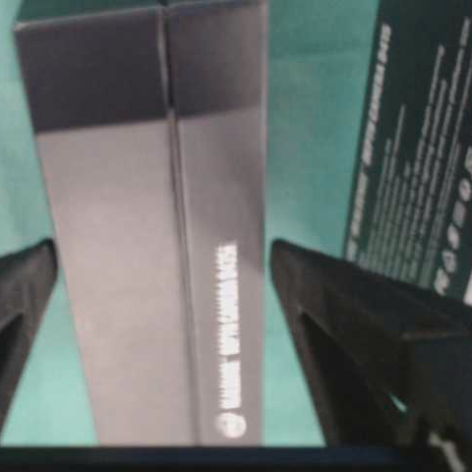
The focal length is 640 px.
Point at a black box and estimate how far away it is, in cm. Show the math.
Location: (152, 225)
Edges: (53, 223), (264, 223)
Size in pixels = 264 - 53 = 211 px
True size ≈ 5.2 cm
Depth = focal length × true size / size in pixels = 640 × 5.2 / 211 = 15.8 cm
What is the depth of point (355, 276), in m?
0.13
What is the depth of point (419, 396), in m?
0.09
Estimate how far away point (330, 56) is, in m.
0.24
